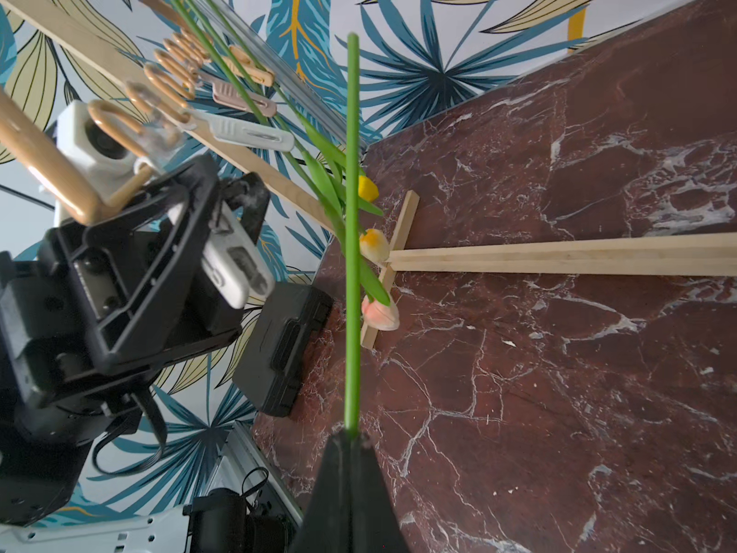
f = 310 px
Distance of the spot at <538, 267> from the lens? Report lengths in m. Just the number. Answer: 0.353
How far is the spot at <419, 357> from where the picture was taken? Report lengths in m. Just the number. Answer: 0.435
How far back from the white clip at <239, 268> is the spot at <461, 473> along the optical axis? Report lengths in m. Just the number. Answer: 0.208
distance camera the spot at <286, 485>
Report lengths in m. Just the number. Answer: 0.506
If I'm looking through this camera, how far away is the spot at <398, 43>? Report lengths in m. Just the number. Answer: 0.580
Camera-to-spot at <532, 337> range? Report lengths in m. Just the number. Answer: 0.346
